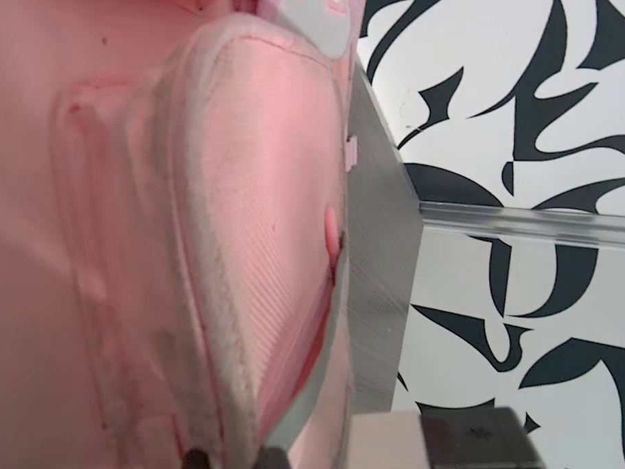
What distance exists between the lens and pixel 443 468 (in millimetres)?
113

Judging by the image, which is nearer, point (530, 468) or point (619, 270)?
point (530, 468)

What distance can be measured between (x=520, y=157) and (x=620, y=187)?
0.440ft

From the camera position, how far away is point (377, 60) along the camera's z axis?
1.721 feet

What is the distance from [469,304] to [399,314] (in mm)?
123

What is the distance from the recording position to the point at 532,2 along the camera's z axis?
43.3 cm

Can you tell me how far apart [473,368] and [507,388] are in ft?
0.16

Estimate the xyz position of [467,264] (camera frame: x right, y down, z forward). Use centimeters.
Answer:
(24.3, 4.5, 81.6)

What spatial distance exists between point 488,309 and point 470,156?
0.790 feet

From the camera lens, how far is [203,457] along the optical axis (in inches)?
3.43

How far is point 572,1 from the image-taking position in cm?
42.6

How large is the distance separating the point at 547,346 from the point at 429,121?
1.197 feet

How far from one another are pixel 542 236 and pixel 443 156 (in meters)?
0.22

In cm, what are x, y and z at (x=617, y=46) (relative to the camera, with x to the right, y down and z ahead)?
(26.7, -15.9, 46.5)

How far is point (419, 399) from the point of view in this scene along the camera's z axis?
774mm

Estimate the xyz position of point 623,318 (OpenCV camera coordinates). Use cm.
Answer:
(41.7, 10.6, 73.0)

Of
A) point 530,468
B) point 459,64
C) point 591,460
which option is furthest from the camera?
point 591,460

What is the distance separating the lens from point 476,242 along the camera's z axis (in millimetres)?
822

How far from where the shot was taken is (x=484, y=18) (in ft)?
1.50

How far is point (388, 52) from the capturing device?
0.51 metres

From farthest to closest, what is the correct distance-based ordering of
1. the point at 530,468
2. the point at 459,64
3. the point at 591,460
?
the point at 591,460 → the point at 459,64 → the point at 530,468
